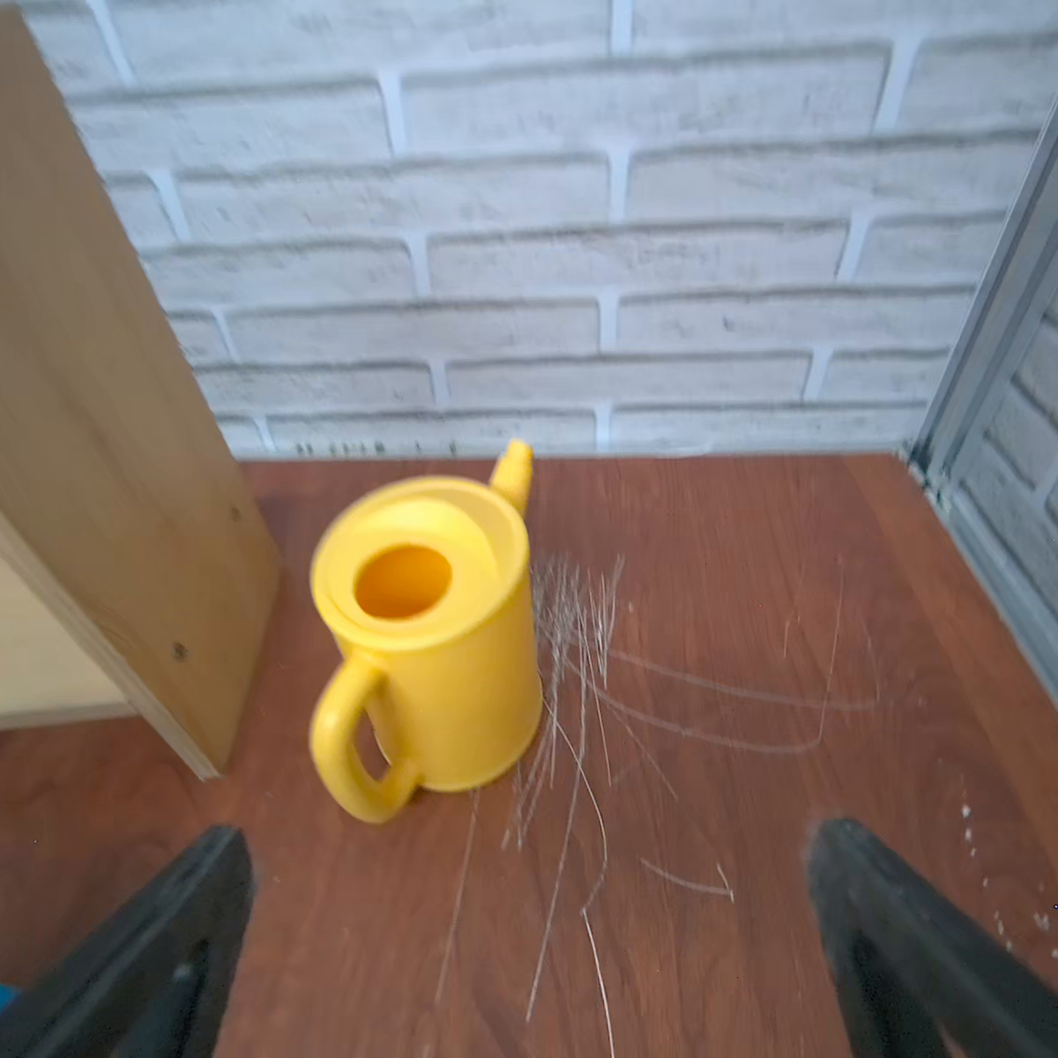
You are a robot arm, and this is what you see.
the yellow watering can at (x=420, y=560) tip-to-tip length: 0.147 meters
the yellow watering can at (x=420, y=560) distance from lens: 0.274 meters
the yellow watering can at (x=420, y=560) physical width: 0.086 meters
